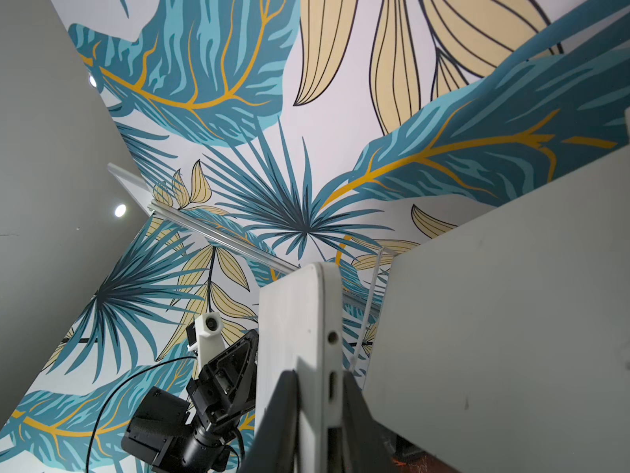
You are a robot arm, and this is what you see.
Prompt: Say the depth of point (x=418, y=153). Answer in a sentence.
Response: The camera depth at point (x=418, y=153) is 13.8 in.

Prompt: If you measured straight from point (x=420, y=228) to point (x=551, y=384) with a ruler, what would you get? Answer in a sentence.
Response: A straight line from point (x=420, y=228) to point (x=551, y=384) would be 14.0 in long.

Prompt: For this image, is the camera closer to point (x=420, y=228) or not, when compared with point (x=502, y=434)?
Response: No

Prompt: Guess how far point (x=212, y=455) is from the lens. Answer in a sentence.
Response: Looking through the camera, point (x=212, y=455) is about 14.0 in away.

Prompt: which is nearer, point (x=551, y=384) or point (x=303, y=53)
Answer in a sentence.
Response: Point (x=551, y=384) and point (x=303, y=53) differ in depth, and the closer of them is point (x=551, y=384).

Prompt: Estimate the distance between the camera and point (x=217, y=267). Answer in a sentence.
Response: Looking through the camera, point (x=217, y=267) is about 35.2 in away.

